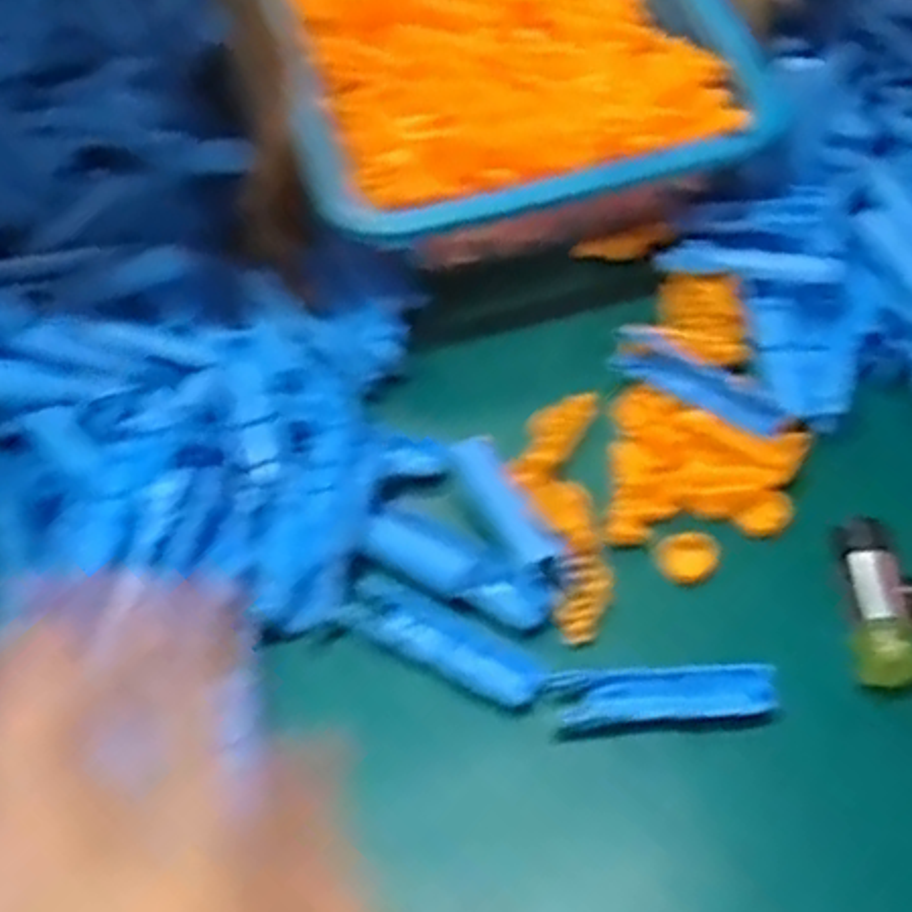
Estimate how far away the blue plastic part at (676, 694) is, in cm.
42.9
